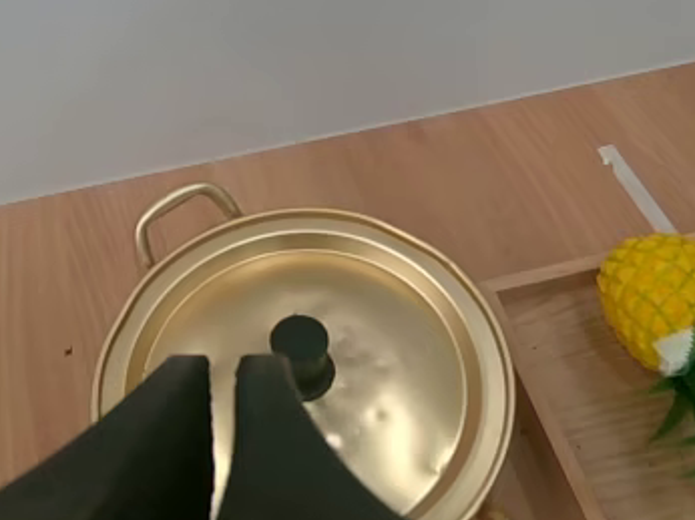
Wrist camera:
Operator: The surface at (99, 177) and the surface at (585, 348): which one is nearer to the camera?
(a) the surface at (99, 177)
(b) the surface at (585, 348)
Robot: b
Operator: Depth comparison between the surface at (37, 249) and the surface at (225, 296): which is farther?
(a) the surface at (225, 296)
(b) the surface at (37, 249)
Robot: b
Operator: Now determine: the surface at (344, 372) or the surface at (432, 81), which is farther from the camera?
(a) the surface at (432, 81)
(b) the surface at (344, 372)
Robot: a
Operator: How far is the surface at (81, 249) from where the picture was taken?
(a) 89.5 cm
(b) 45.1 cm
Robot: b
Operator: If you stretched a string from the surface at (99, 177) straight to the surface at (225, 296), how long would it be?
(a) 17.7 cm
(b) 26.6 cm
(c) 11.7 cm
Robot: a
